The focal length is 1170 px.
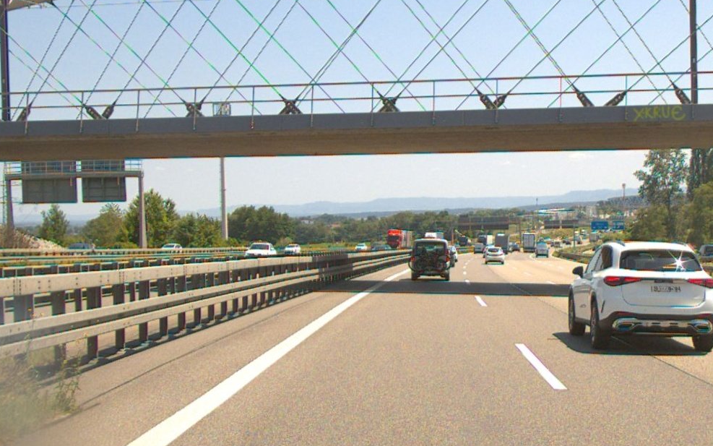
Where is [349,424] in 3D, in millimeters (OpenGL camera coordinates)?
(-57, -1637, -9941)

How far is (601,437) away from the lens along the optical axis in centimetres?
930

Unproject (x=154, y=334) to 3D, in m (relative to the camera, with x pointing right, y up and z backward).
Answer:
(-3.39, -1.79, -20.04)

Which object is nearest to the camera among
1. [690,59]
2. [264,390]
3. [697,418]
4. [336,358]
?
[697,418]

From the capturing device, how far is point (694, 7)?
146ft

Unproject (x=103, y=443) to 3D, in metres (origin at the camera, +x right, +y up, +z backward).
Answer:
(-1.92, -1.60, -9.05)

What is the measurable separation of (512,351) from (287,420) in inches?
288

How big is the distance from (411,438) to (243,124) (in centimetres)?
3474

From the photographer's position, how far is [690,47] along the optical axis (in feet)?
147

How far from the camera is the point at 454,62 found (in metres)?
42.1

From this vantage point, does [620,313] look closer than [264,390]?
No

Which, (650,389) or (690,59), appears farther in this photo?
(690,59)

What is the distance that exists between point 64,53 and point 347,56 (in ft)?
37.1

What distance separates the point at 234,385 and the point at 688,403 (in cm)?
484

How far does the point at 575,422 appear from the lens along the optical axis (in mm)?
10181

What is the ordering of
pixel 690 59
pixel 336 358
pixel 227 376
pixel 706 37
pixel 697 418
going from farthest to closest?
pixel 706 37 → pixel 690 59 → pixel 336 358 → pixel 227 376 → pixel 697 418

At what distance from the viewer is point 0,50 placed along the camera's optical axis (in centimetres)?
5292

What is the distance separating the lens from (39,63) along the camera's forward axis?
46.3 metres

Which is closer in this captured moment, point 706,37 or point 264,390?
point 264,390

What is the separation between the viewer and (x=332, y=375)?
13763 millimetres

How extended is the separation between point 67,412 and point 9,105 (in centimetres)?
4433

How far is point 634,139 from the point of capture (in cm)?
4620

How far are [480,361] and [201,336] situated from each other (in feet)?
19.0
